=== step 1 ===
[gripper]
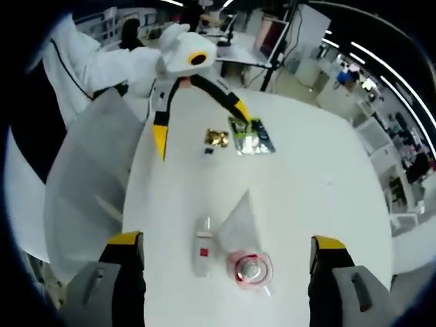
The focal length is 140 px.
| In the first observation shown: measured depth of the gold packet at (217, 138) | 405 mm |
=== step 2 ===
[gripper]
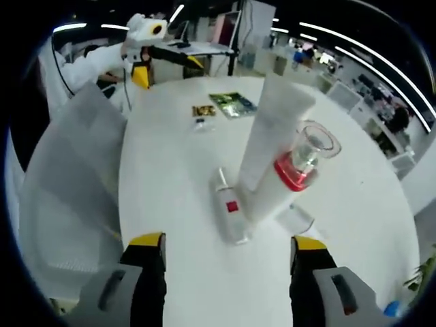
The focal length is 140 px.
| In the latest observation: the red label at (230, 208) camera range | 196 mm |
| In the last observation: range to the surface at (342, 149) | 385 mm |
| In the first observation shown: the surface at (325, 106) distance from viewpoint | 2133 mm |
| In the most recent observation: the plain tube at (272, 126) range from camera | 131 mm |
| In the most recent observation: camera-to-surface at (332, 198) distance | 258 mm |
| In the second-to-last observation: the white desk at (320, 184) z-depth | 393 mm |
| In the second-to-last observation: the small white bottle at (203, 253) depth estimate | 227 mm |
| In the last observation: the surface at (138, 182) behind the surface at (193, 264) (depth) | 64 mm |
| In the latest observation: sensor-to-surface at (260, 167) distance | 163 mm |
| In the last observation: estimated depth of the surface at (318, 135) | 95 mm |
